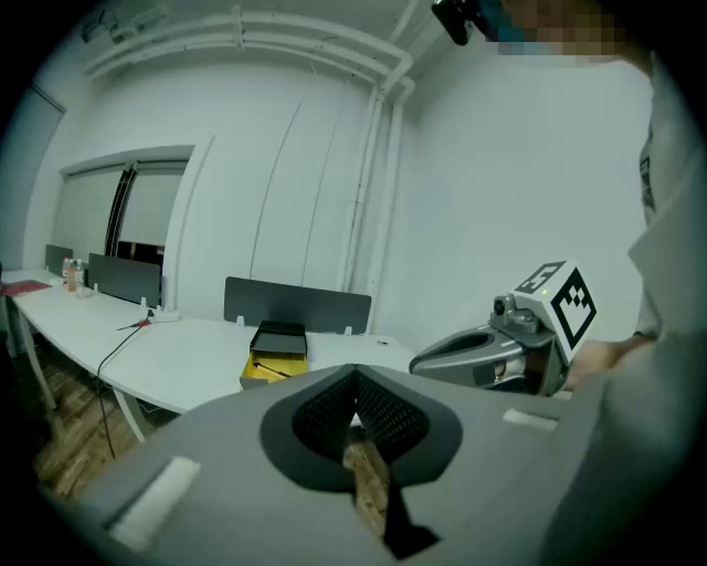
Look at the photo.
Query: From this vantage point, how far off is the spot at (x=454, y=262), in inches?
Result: 30.6 in
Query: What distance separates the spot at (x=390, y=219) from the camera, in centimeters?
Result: 106.0 cm
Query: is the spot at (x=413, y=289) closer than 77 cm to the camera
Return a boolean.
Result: False
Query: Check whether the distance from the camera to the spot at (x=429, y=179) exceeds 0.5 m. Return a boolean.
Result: True
